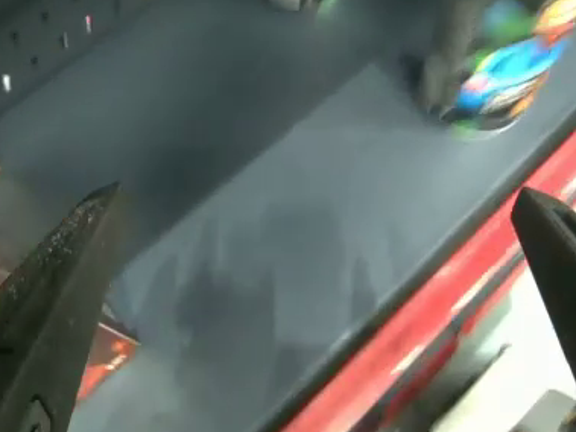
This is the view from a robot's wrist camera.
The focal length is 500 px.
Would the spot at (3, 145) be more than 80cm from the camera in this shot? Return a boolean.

false

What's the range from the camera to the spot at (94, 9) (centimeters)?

36.3cm

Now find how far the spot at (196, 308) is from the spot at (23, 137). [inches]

7.2in

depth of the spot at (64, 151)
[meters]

0.337m

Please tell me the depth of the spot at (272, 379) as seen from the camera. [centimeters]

26.0cm

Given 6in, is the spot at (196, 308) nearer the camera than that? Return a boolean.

false

